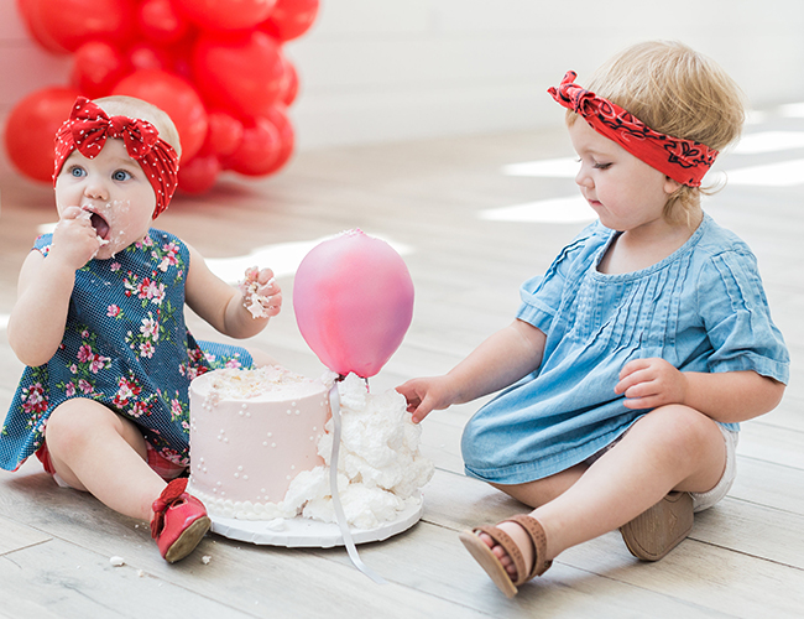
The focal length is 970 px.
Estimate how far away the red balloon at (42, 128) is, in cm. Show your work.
Edges: (60, 86), (31, 179)
Real size: about 29.6 cm
Apparent size = sqrt((60 - 31)^2 + (179 - 86)^2) = 97 px
Distance = focal length * real size / apparent size = 970 * 29.6 / 97 = 296.0 cm
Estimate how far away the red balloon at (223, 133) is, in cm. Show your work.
Edges: (224, 112), (224, 155)
Real size: about 13.6 cm
Apparent size = 155 - 112 = 43 px
Distance = focal length * real size / apparent size = 970 * 13.6 / 43 = 306.8 cm
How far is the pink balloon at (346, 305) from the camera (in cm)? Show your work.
Edges: (358, 231), (359, 377)
Real size: about 16.5 cm
Apparent size = sqrt((359 - 358)^2 + (377 - 231)^2) = 146 px
Distance = focal length * real size / apparent size = 970 * 16.5 / 146 = 109.6 cm
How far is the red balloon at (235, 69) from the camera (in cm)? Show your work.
Edges: (194, 75), (290, 75)
Real size: about 29.7 cm
Apparent size = 290 - 194 = 96 px
Distance = focal length * real size / apparent size = 970 * 29.7 / 96 = 300.1 cm
